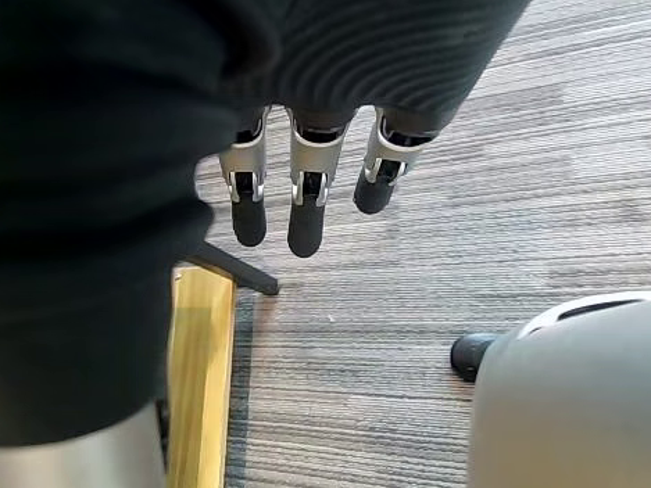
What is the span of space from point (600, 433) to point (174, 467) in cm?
49.8

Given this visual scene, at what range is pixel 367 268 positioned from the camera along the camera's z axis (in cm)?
60.0

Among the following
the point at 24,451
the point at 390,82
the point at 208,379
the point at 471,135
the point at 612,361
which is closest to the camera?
the point at 24,451

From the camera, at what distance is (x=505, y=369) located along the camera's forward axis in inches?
6.71

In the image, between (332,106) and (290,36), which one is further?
(332,106)

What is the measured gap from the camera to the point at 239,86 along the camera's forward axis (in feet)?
0.20

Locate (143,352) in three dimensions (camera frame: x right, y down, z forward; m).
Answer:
(-0.024, 0.015, 0.054)

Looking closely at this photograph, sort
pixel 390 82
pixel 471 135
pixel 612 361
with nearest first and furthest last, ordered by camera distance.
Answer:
pixel 390 82 < pixel 612 361 < pixel 471 135

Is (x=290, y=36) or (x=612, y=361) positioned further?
(x=612, y=361)

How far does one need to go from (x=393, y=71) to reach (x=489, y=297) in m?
0.52

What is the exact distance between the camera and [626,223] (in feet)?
1.73

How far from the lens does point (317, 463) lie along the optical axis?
0.56m

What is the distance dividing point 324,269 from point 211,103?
57.0cm

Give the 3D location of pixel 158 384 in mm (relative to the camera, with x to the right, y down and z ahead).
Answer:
(-24, 21, 58)

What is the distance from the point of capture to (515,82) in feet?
1.99

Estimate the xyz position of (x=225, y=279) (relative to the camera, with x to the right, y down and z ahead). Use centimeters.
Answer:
(-13.3, 4.7, 54.9)

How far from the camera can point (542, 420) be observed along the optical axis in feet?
0.47

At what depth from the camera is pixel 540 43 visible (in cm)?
60.9

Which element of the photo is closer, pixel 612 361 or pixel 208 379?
pixel 612 361

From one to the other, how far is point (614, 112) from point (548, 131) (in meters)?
0.07

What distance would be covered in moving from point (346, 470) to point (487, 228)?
36.2cm

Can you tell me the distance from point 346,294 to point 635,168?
37.0cm

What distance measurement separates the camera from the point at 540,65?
60.2 centimetres
